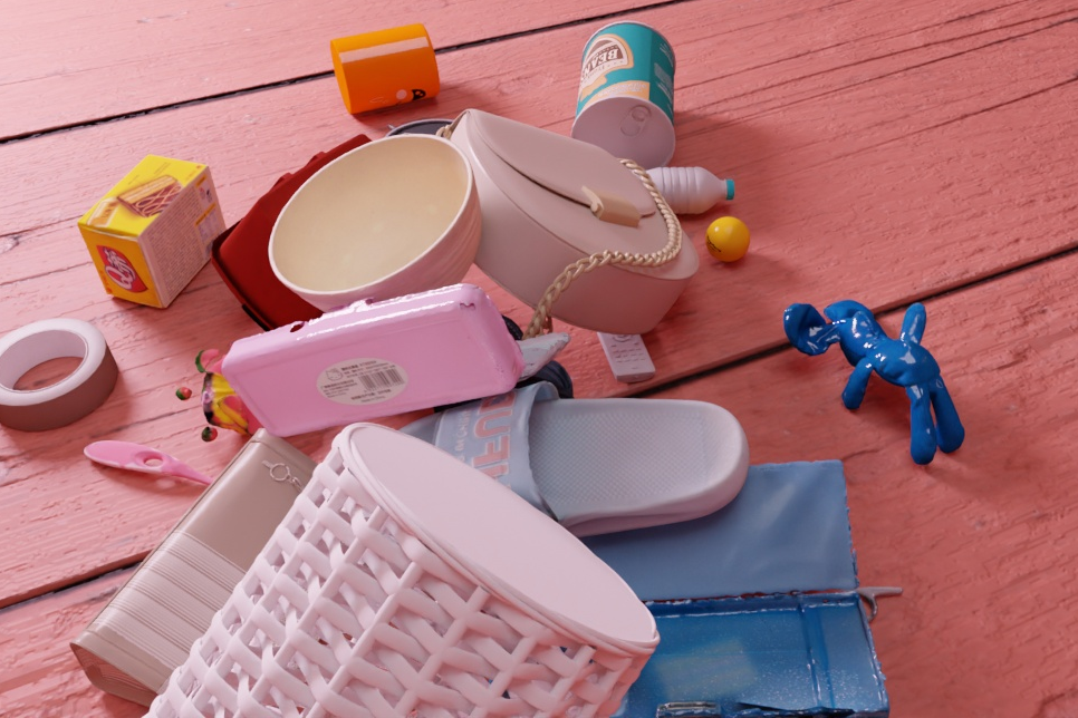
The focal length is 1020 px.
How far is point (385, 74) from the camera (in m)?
1.058
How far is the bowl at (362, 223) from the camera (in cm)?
71.9
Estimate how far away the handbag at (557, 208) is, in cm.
83.0
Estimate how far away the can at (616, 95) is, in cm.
102.2
